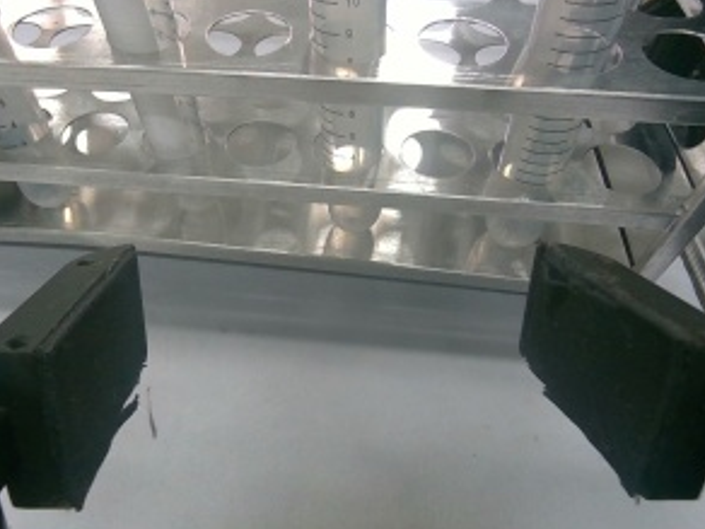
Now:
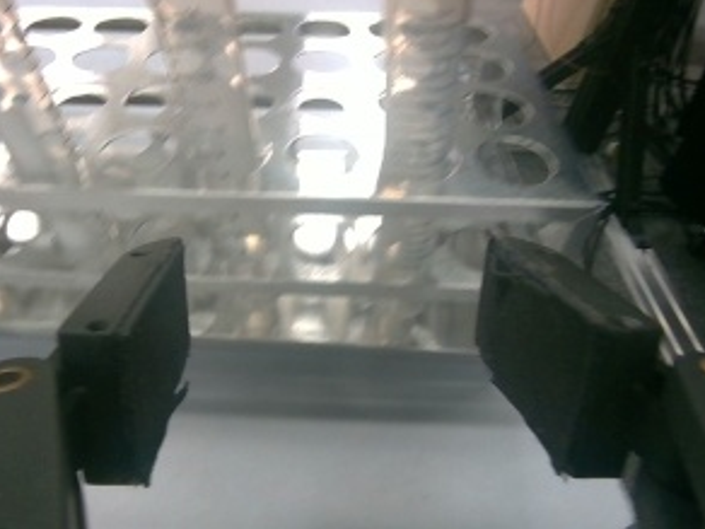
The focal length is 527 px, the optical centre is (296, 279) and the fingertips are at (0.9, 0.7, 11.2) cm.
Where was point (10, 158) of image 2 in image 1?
[106, 35]
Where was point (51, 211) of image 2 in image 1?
[143, 98]
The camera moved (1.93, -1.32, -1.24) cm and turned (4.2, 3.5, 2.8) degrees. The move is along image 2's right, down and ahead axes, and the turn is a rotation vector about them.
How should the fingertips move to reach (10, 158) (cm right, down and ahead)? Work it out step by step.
Match in image 1: (106, 35)
Lens distortion: small
Without the rotation = (106, 35) rotated by (-4.2, -3.5, -2.8) degrees = (64, 85)
Shift in y = 85 − 158 = -73 px
Pixels from centre = 85 − 279 = -194 px
Depth = (focal length × move down − pixels from centre × move ahead) ÷ shift = (527 × (-1.32) − (-194) × (-1.24)) ÷ (-73) = (-695.64 − 240.56) ÷ (-73) = -936.2 ÷ (-73) = 12.8 cm
Right of the camera = (x − centre x) × depth ÷ focal length = (10 − 296) × 12.8 ÷ 527 = -6.9 cm
Down from the camera = (y − centre y) × depth ÷ focal length = (158 − 279) × 12.8 ÷ 527 = -2.9 cm
From the fingertips = (right, down, depth) − fingertips = (-6.9, -2.9, 12.8) − (0.9, 0.7, 11.2) = (-7.8, -3.6, 1.6) cm
Between the fingers? no
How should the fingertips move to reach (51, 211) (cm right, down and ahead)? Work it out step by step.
Match in image 1: (143, 98)
Lens distortion: small
Without the rotation = (143, 98) rotated by (-4.2, -3.5, -2.8) degrees = (103, 145)
Shift in y = 145 − 211 = -66 px
Pixels from centre = 145 − 279 = -134 px
Depth = (focal length × move down − pixels from centre × move ahead) ÷ shift = (527 × (-1.32) − (-134) × (-1.24)) ÷ (-66) = (-695.64 − 166.16) ÷ (-66) = -861.8 ÷ (-66) = 13.1 cm
Right of the camera = (x − centre x) × depth ÷ focal length = (51 − 296) × 13.1 ÷ 527 = -6.1 cm
Down from the camera = (y − centre y) × depth ÷ focal length = (211 − 279) × 13.1 ÷ 527 = -1.7 cm
From the fingertips = (right, down, depth) − fingertips = (-6.1, -1.7, 13.1) − (0.9, 0.7, 11.2) = (-7.0, -2.4, 1.9) cm
Between the fingers? no
